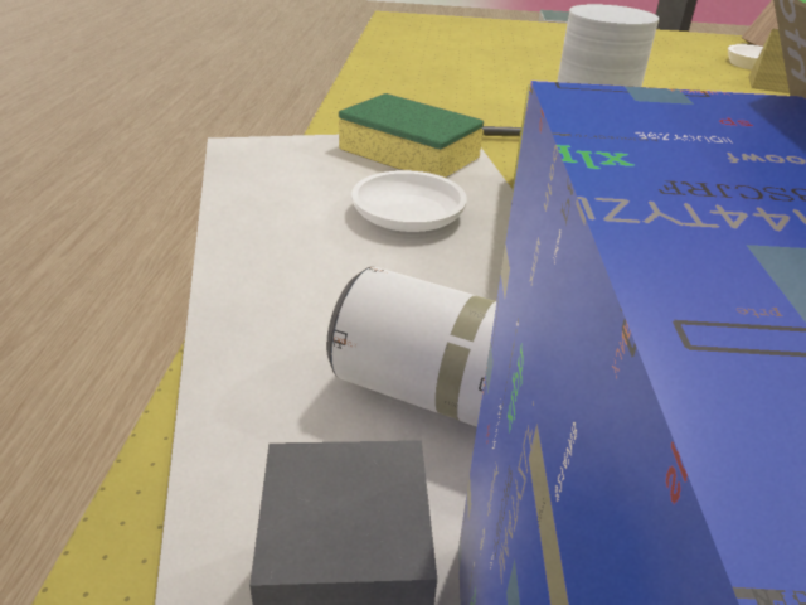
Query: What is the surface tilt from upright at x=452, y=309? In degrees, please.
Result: 80 degrees.
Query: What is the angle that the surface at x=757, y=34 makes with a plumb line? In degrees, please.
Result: 28 degrees.
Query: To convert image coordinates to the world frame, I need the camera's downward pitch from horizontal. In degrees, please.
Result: 35 degrees.
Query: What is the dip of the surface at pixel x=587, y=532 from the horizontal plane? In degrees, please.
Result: 90 degrees.
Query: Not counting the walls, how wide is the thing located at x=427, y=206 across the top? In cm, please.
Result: 6.9 centimetres.
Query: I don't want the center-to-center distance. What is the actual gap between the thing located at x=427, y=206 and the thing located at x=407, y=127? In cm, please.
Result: 1.7 centimetres.
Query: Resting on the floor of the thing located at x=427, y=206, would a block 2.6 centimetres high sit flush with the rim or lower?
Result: No.
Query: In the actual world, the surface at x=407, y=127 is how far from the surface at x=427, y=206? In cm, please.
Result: 7.6 centimetres.
